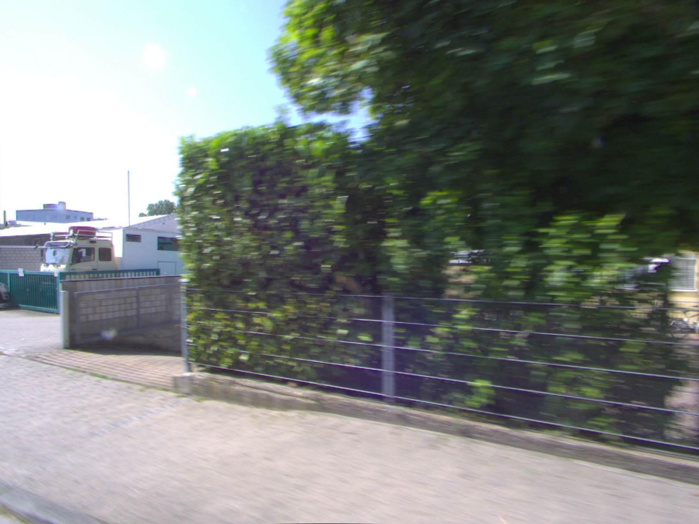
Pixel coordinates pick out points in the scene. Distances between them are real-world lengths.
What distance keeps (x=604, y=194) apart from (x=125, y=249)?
1825 cm

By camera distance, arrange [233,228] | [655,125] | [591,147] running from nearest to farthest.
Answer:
[655,125] < [591,147] < [233,228]

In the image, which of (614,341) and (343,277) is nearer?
(614,341)

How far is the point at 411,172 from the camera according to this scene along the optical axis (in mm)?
3387

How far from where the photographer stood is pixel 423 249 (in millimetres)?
3579

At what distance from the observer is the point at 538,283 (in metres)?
3.13

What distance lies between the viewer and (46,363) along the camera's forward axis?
20.5 ft

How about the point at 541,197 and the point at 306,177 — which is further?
the point at 306,177

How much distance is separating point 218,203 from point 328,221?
1.37 m

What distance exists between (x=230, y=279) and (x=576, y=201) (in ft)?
10.6

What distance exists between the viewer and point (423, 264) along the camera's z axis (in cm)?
348

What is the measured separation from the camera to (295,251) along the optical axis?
3948 mm

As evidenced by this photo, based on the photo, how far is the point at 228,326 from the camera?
4540 mm

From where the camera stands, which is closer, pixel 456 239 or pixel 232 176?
pixel 456 239

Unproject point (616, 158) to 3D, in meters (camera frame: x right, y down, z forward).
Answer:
(1.89, -0.71, 3.18)

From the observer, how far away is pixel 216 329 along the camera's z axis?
4.56 meters

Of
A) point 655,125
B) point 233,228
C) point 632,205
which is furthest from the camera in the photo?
point 233,228

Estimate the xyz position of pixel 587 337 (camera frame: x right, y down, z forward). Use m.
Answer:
(1.62, 0.50, 3.03)

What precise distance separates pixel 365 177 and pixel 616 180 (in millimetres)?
1850

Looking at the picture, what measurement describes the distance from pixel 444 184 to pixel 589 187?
1073 millimetres

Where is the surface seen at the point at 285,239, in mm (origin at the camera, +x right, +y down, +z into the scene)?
(-616, -208, 4087)

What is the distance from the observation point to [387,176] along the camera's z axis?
350cm

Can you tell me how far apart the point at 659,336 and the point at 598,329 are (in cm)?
72
